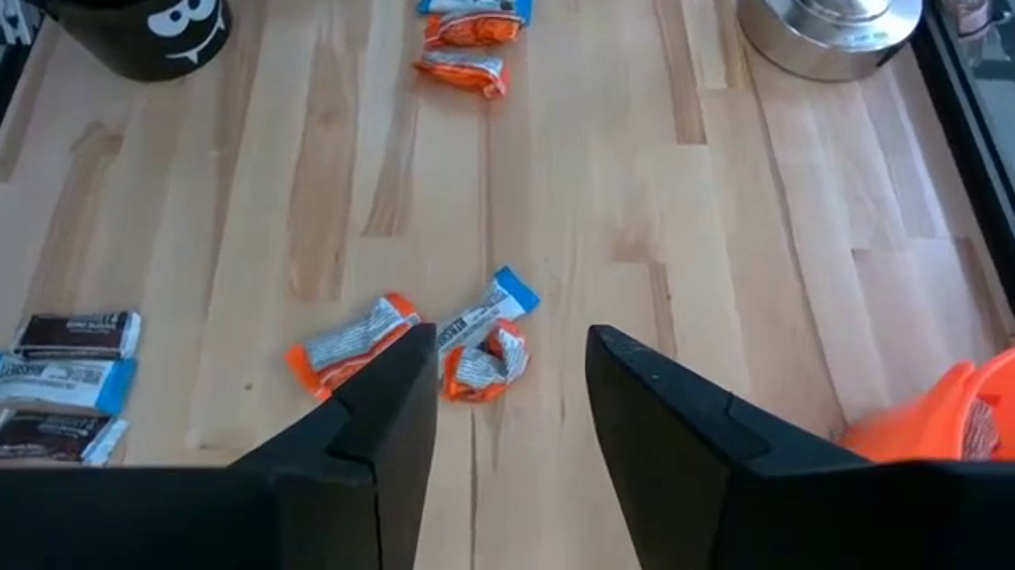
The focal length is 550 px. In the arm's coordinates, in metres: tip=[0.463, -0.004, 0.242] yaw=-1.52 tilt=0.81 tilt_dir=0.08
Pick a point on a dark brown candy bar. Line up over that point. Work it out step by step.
Dark brown candy bar: pixel (88, 335)
Going straight down, the gripper lands at: (502, 471)
Error right in the picture ≈ -0.259 m
Error up in the picture ≈ 0.077 m
Picture right, in the arm's axes = (cos(yaw), sin(yaw)) = (cos(-1.52), sin(-1.52)) = (0.051, -0.999)
Picture up, in the arm's axes = (-sin(yaw), cos(yaw)) = (0.999, 0.051)
Move = error right · picture right + error up · picture up = -0.259 · (0.051, -0.999) + 0.077 · (0.999, 0.051) = (0.064, 0.263) m
New position = tip + move = (0.463, -0.004) + (0.064, 0.263) = (0.527, 0.259) m
Distance to move = √(0.064² + 0.263²) = 0.271 m
Already lined up (within 0.02 m)? 0.271 ≥ 0.02, so no
